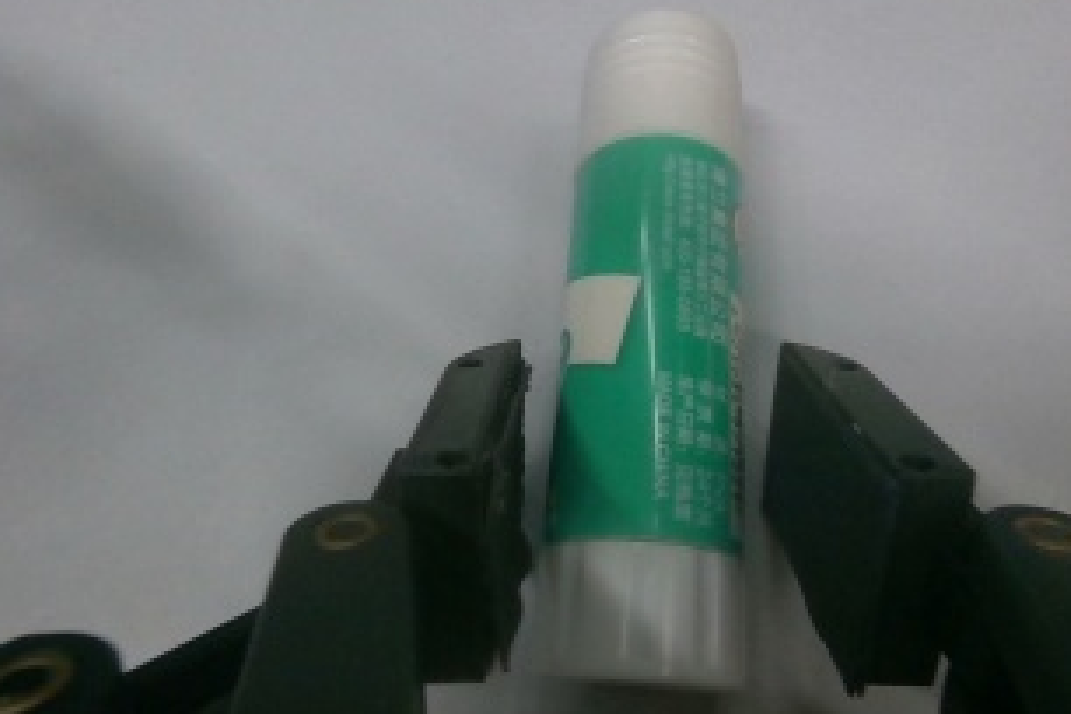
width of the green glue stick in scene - 2.1cm
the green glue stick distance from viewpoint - 8.4cm
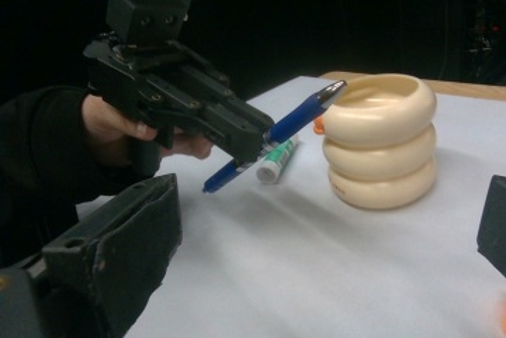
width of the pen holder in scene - 9.4cm
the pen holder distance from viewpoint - 23.0cm
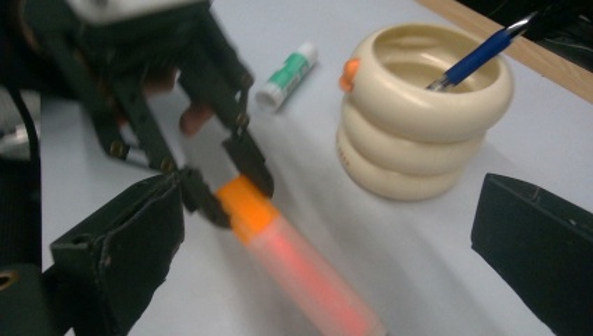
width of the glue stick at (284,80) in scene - 2.2cm
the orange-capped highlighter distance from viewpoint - 14.7cm
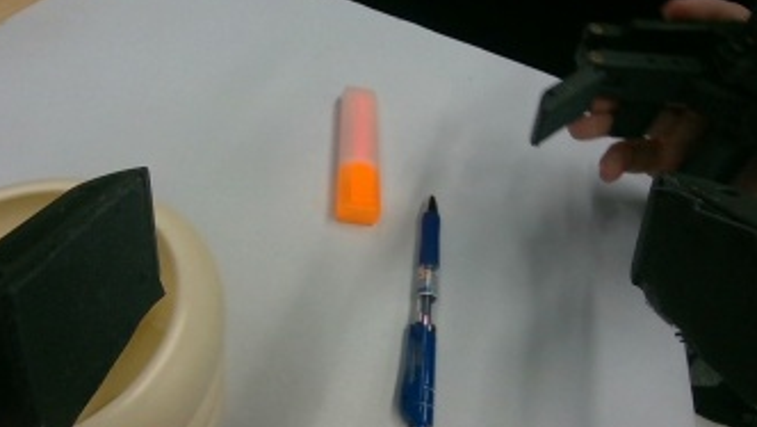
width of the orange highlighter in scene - 2.5cm
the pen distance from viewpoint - 23.0cm
